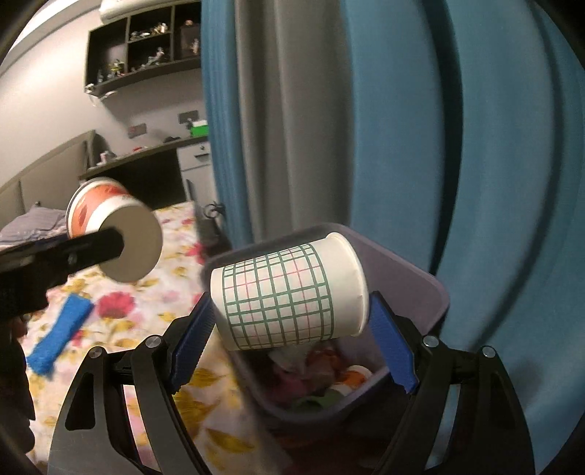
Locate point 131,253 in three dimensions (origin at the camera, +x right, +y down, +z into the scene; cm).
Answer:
(-9.9, 0.8, 11.6)

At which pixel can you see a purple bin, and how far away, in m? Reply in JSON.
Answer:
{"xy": [434, 292], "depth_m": 0.222}

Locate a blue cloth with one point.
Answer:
(60, 325)

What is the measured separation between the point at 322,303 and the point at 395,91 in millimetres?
229

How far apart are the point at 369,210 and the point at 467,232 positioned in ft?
0.49

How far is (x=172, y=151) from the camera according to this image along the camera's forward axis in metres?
1.20

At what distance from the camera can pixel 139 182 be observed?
130.8 centimetres

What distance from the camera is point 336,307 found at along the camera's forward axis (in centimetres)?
10.4

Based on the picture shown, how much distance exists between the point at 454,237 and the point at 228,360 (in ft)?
0.89

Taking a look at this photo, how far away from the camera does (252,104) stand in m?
0.37

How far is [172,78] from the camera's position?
131.0 cm

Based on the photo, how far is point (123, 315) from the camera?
0.24 m

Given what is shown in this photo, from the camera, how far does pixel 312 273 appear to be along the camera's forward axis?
109mm

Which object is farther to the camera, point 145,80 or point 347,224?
point 145,80

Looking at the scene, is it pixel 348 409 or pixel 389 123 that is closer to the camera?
pixel 348 409

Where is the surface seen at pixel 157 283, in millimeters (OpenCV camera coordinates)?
(-206, 69, 303)

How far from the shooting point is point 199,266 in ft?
1.11

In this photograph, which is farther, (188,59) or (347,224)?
(188,59)

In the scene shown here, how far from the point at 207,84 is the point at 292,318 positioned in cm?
124.6
